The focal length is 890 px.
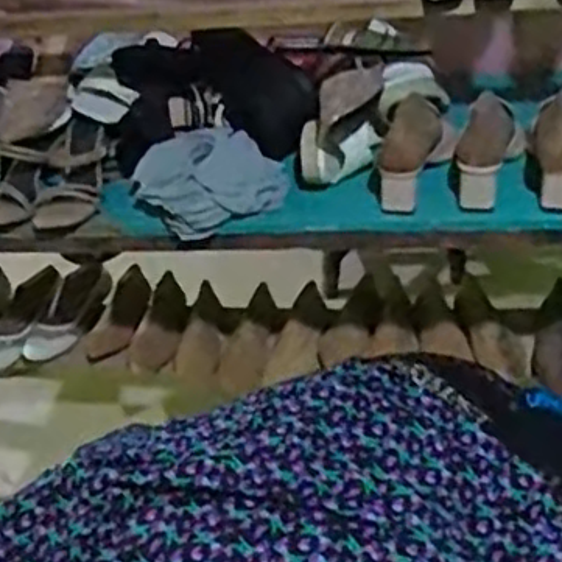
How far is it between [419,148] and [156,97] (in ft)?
1.328

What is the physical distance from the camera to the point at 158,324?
1.605m

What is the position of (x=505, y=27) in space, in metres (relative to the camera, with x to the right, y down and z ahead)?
(0.361, -0.409, 1.443)

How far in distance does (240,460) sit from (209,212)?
0.478 meters

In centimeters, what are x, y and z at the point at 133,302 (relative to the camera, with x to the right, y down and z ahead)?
(-27.6, 4.1, 165.5)

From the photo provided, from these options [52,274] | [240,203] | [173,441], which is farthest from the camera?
[52,274]

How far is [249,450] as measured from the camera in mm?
811

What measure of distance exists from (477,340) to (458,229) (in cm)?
41.9

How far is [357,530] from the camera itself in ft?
2.450

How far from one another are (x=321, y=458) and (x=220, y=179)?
0.516 metres

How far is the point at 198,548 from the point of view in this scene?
0.755 metres

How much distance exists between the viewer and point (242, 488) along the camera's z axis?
2.548 feet

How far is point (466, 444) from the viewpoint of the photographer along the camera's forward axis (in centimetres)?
85.2

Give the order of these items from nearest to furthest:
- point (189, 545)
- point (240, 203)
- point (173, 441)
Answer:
point (189, 545)
point (173, 441)
point (240, 203)

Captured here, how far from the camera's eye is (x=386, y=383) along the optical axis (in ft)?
2.937

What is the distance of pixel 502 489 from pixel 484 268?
1271 mm

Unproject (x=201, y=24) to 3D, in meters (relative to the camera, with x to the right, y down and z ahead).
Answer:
(-0.122, -0.396, 1.362)

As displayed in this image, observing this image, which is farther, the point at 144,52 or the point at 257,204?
the point at 144,52

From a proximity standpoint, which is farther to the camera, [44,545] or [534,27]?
[534,27]

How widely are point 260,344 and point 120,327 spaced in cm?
27.2

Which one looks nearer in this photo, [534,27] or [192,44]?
[192,44]

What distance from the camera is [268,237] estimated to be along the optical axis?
1247 millimetres

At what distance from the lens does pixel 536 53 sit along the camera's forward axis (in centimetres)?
151.5
